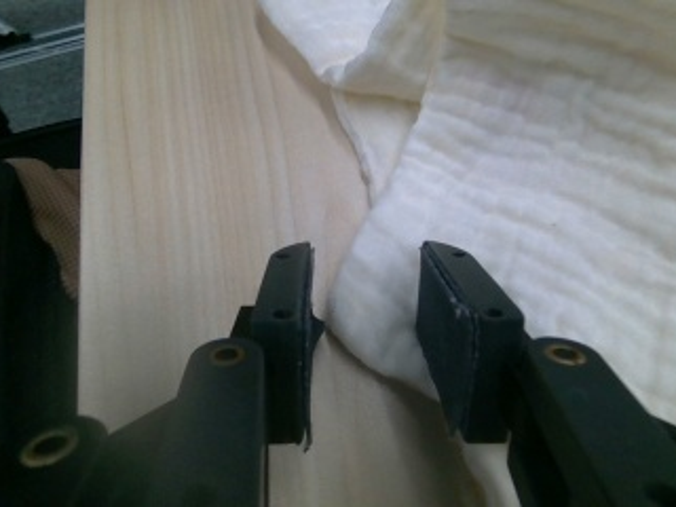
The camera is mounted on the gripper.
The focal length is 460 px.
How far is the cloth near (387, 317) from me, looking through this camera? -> 11.2 cm
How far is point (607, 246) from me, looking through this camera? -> 11.8 cm
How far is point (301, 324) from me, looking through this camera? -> 7.3 cm
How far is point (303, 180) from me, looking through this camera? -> 13.3 cm
